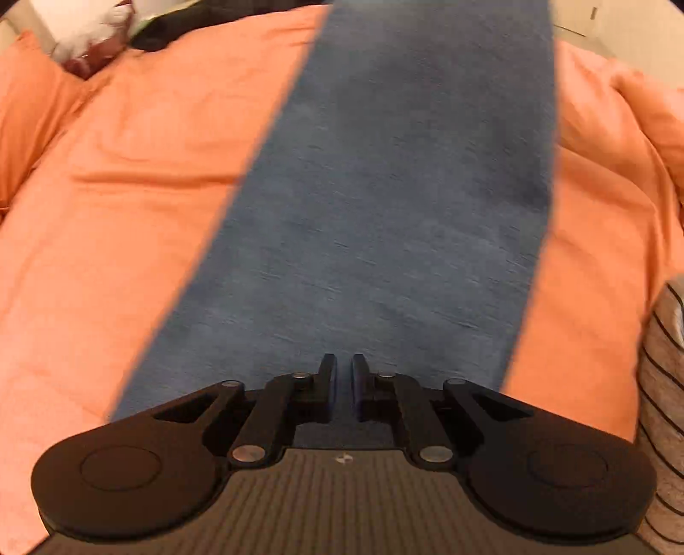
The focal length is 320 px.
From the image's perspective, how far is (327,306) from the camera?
0.155m

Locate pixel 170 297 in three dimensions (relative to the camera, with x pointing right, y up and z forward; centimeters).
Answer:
(-11.7, -0.9, 19.3)

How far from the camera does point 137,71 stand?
14.88 inches

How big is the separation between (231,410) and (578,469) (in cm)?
8.8

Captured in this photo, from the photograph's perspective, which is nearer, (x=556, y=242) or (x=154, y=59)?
(x=556, y=242)

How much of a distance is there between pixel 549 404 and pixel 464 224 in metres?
0.112

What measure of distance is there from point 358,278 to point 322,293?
0.062 feet

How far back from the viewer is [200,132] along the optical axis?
260 millimetres

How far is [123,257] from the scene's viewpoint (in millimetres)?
213

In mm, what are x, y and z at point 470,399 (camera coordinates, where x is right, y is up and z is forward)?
(36, -33, 81)

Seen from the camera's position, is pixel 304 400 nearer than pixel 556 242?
Yes

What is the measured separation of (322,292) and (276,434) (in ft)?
0.315

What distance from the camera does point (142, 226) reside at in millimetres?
223

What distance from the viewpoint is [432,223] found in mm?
163

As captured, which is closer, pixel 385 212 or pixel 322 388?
pixel 322 388

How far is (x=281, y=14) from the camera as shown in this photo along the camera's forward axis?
375 mm

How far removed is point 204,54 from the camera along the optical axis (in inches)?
13.65
